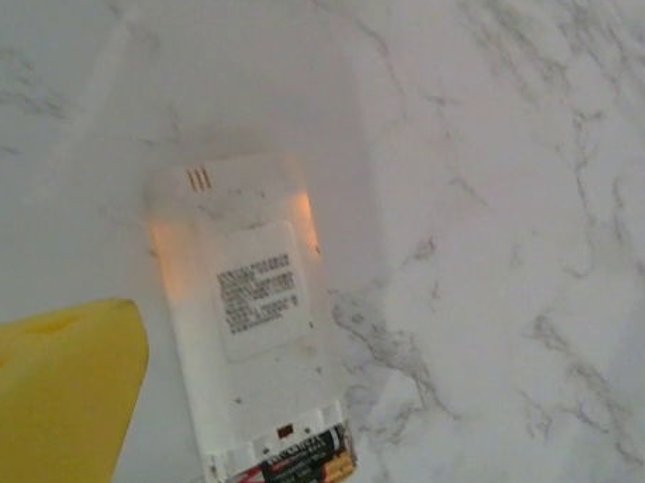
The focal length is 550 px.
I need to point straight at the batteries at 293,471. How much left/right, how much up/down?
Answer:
Left: 1.5in and down: 4.6in.
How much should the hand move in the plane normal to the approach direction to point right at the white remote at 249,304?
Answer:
Left: 2.0in and down: 2.4in.
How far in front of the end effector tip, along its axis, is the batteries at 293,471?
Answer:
1.7in.
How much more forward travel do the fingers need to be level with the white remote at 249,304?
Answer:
2.7in.
